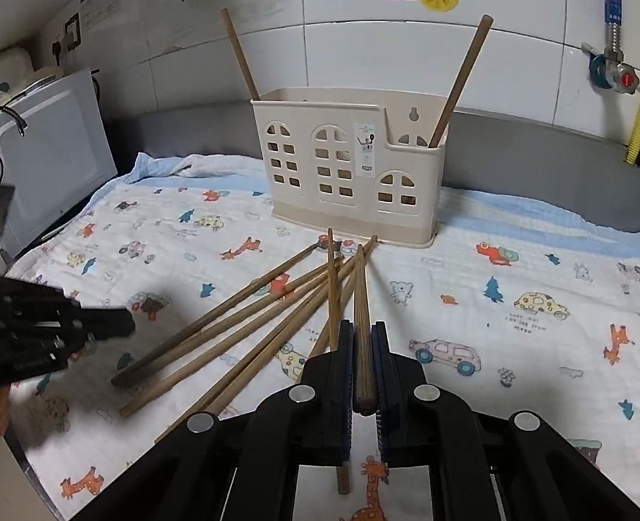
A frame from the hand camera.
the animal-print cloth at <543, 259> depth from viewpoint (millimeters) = 284
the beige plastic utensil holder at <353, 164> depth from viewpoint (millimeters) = 292
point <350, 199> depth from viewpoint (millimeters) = 320
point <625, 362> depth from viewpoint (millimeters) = 173
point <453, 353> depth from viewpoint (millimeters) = 222
